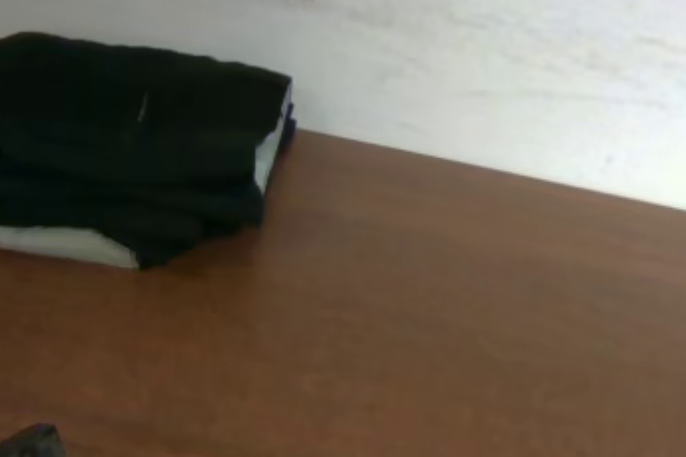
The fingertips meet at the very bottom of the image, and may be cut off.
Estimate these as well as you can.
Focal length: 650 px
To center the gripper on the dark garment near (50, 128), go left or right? left
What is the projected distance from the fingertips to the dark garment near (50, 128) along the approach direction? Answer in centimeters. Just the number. 33.6
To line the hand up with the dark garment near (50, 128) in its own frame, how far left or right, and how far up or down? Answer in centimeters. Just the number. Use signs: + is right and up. [-22.1, -5.6]
